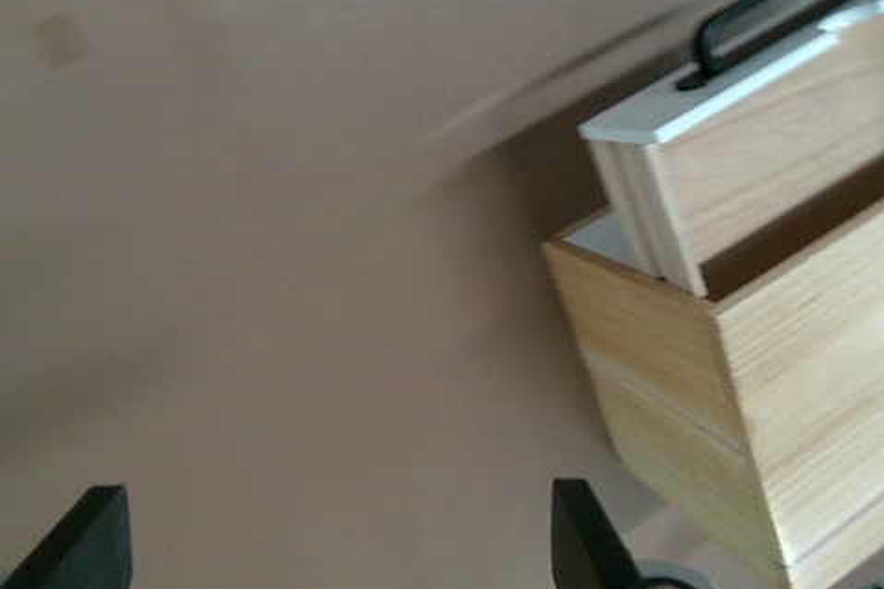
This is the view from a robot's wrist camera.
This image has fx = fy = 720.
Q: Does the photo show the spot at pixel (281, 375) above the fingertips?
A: Yes.
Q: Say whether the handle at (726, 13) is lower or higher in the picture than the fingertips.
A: The handle at (726, 13) is higher in the picture.
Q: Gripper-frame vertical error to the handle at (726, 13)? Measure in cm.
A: Move 16.9 centimeters up.
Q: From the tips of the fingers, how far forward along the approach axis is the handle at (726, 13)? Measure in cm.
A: Looks like 30.0 centimeters.
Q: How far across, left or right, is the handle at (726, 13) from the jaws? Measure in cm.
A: Should be 22.2 centimeters right.
